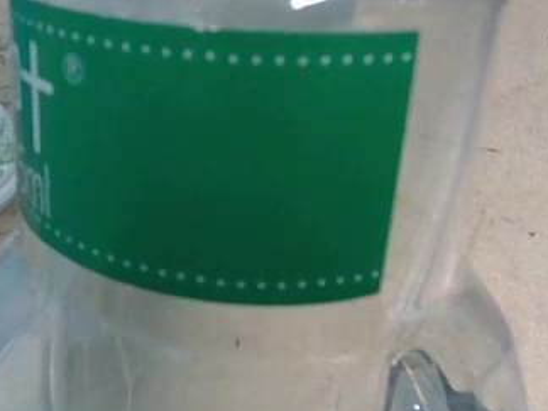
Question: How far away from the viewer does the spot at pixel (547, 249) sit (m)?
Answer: I'd say 0.253 m.

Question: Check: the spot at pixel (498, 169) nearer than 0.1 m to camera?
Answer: No.

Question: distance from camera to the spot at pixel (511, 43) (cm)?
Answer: I'd estimate 32.1 cm.

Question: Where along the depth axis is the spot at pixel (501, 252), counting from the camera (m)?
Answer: It's roughly 0.256 m from the lens.

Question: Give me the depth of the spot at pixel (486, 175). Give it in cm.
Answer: Maybe 27.8 cm.

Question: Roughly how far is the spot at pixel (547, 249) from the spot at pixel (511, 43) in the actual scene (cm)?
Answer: approx 11.6 cm

